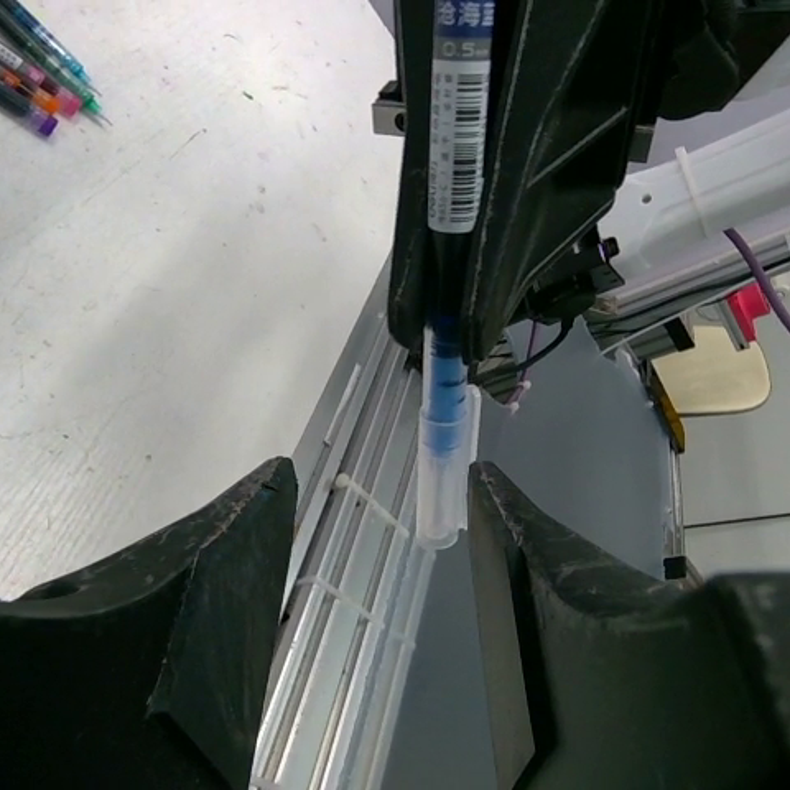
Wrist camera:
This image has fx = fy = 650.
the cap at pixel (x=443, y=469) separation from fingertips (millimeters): 16
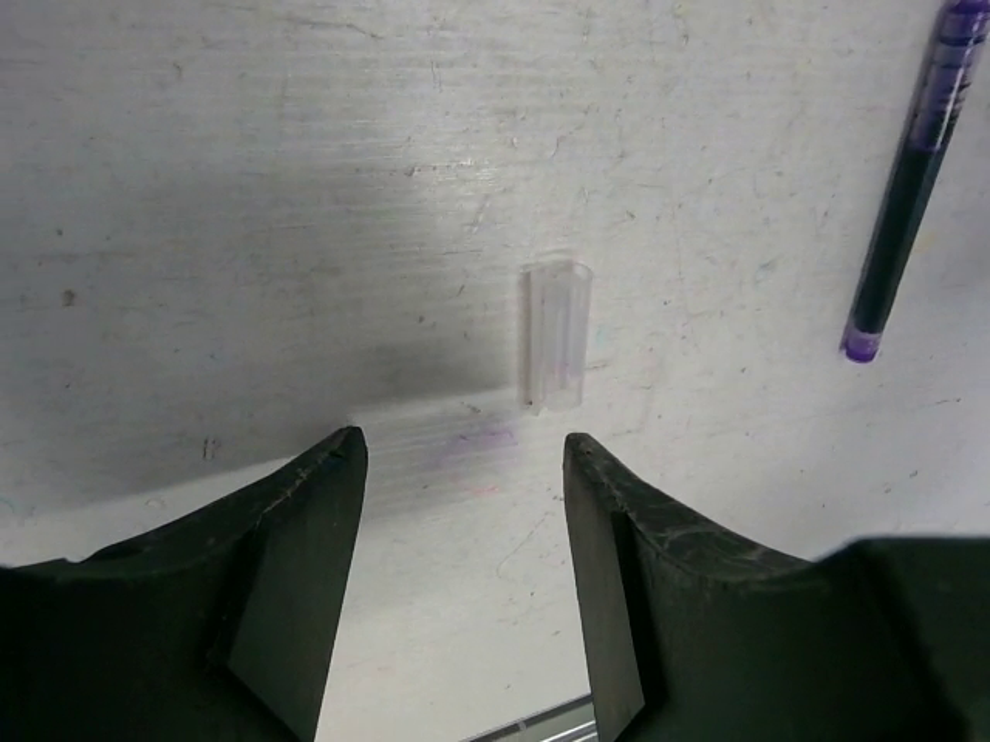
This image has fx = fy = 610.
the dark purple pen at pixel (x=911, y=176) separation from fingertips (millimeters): 148
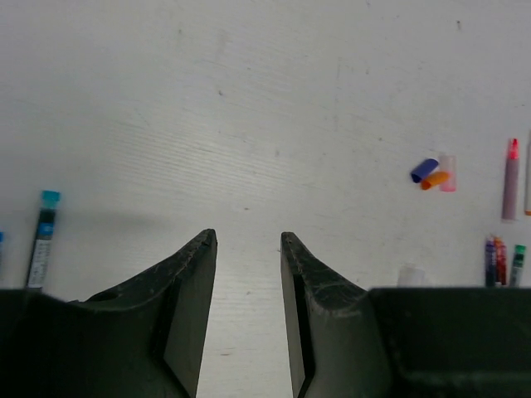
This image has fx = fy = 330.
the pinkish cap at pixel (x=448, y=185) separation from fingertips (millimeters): 296
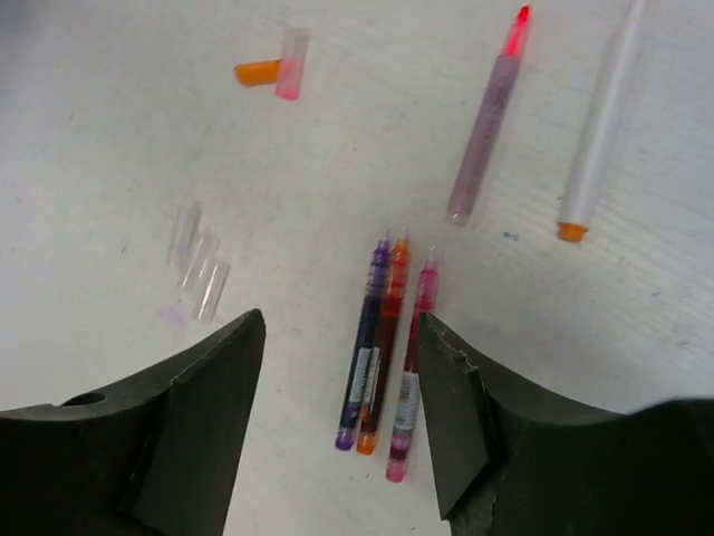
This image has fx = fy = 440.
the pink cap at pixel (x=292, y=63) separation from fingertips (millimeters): 179
